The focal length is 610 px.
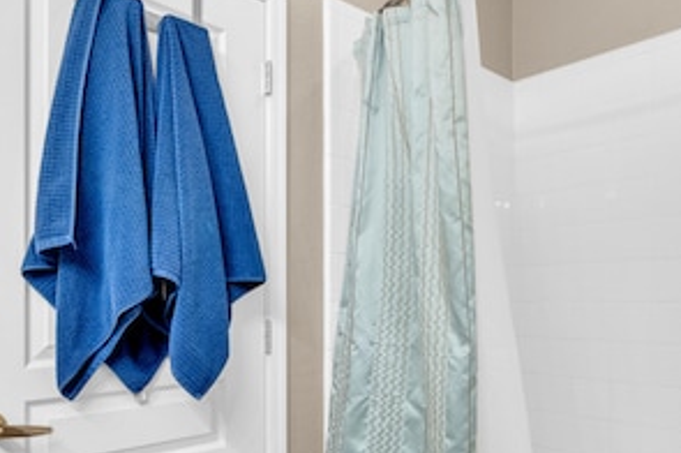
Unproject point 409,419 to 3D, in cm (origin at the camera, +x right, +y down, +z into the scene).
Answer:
(17, 47, 145)

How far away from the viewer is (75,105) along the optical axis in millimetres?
1290

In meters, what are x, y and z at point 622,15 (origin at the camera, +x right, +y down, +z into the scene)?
(1.00, -0.73, 2.23)

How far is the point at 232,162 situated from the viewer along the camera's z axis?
58.0 inches

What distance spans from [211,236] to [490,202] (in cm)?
67

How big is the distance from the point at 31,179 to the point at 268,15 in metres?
0.79

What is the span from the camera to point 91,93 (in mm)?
1337

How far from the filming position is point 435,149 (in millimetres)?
1500

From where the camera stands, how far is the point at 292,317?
1.70 meters

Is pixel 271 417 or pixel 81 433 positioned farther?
pixel 271 417

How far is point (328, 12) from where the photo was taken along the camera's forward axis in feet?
6.11

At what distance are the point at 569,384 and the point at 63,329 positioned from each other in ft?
5.72

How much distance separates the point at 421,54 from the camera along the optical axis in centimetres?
157

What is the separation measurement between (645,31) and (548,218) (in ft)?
2.31

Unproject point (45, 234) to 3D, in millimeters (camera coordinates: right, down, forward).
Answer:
(-567, 23, 1215)

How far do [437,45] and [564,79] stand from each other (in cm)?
105

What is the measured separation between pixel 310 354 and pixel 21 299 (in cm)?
76

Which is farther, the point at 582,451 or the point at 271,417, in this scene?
the point at 582,451

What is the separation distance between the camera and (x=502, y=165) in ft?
8.01

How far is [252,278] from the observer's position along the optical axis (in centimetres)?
144

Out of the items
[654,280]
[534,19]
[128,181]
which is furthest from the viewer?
[534,19]

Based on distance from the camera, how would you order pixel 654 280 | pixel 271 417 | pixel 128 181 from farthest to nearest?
pixel 654 280 → pixel 271 417 → pixel 128 181

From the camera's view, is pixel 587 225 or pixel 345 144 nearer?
pixel 345 144
